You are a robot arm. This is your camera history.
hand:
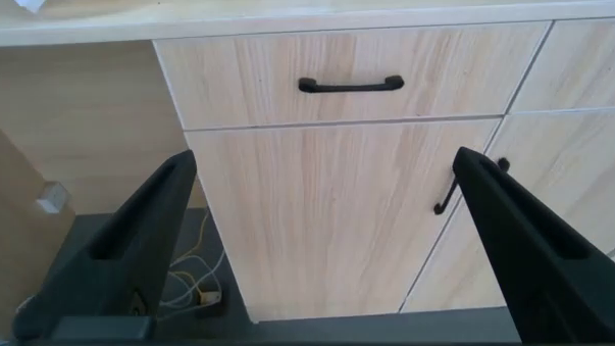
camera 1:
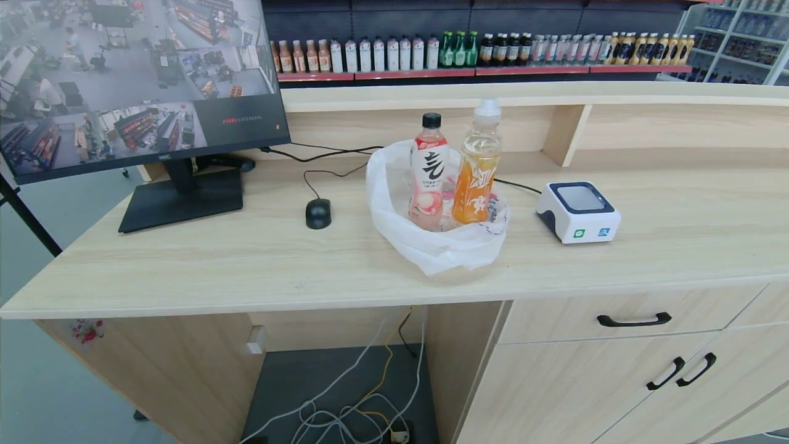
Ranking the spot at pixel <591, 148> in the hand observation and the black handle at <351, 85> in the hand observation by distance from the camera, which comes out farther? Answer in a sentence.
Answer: I'd go with the spot at pixel <591, 148> in the hand observation.
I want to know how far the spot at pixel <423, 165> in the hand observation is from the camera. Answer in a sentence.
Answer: The camera is 59.1cm from the spot at pixel <423, 165> in the hand observation.
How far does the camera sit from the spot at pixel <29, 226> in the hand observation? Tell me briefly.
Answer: About 112.0cm.
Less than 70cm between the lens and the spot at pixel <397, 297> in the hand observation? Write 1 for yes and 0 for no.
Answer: 0
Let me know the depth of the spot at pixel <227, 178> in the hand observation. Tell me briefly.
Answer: About 56.2cm.
